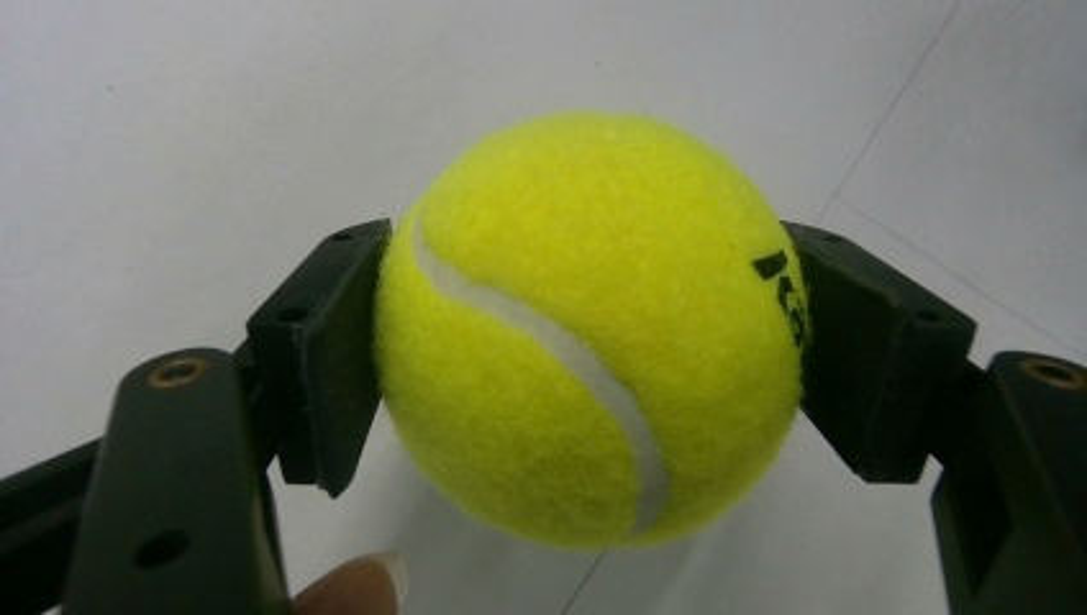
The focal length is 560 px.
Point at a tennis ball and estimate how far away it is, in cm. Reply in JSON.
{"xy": [593, 319], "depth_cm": 7.2}
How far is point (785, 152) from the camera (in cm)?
17.0
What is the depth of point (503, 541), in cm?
12.8
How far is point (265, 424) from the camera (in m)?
0.077
